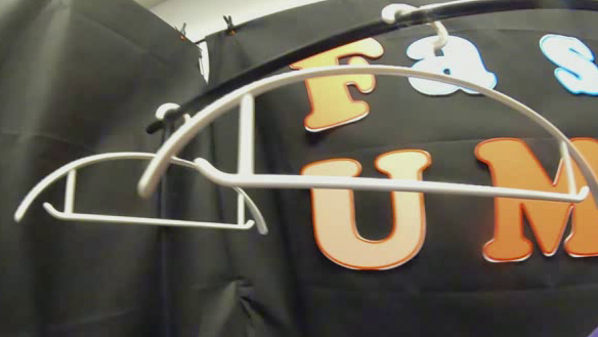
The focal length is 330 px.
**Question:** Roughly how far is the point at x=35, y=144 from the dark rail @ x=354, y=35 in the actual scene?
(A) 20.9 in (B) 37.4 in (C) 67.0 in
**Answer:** (A)

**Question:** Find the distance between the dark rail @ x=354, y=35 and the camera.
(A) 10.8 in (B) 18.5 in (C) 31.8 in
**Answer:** (A)

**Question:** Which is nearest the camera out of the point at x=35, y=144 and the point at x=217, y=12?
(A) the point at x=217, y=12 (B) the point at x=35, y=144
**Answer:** (B)

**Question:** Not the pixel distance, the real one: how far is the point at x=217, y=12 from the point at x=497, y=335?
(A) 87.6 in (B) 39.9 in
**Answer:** (A)

